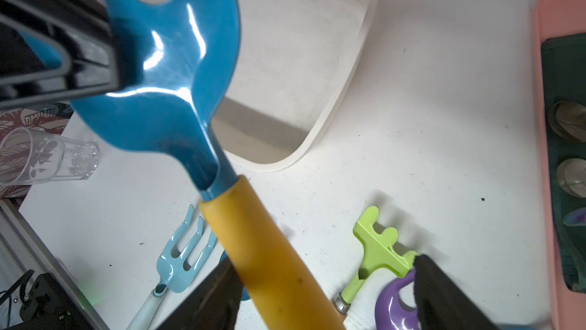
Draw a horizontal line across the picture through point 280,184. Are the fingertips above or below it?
Below.

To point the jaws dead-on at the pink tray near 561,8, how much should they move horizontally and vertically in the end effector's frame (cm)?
27.3 cm right and 8.8 cm up.

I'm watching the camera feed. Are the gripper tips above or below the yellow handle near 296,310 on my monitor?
Above.

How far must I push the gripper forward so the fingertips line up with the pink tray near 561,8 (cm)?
~24.1 cm.

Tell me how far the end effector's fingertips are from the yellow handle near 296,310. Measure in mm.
~21 mm.

